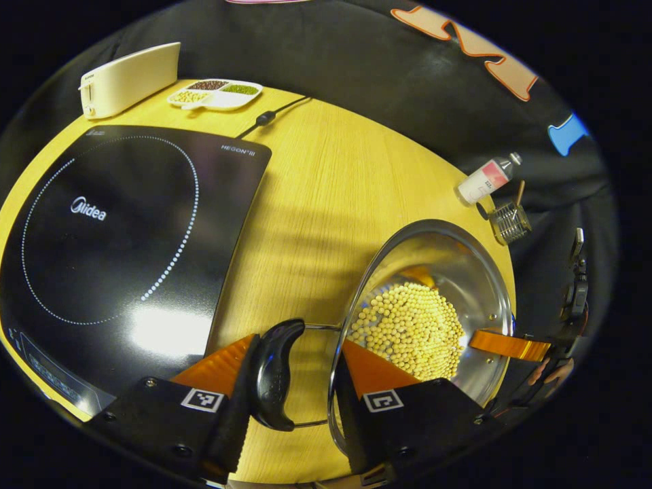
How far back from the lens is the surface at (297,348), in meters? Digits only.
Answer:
0.162
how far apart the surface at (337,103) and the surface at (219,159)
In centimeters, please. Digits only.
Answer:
35.3
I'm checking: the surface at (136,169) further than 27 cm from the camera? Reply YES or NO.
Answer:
NO.
